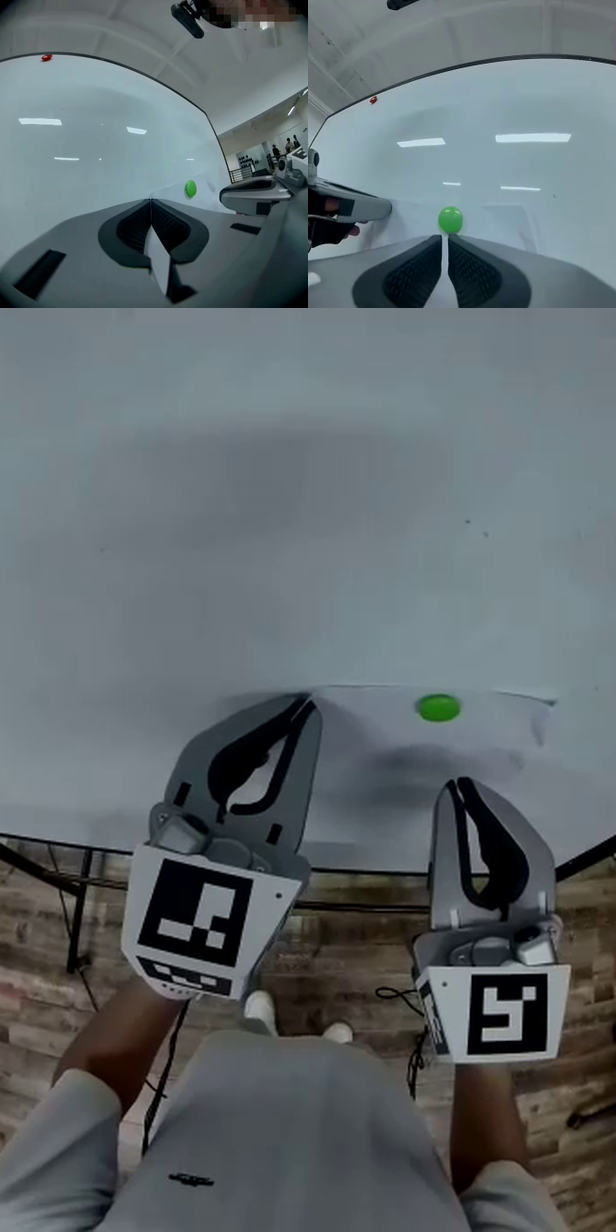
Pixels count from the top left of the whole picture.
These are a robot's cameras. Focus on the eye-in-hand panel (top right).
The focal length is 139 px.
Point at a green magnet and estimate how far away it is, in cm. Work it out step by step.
Position in the image: (449, 220)
Opposite edges: (438, 219), (462, 219)
Apparent size = 462 - 438 = 24 px
True size ~ 2.8 cm
Depth = focal length * true size / apparent size = 139 * 2.8 / 24 = 16.2 cm
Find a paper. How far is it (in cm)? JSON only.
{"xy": [509, 227], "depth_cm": 12.9}
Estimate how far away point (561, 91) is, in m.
0.173
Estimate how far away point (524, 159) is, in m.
0.155
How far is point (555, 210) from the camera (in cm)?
11.7
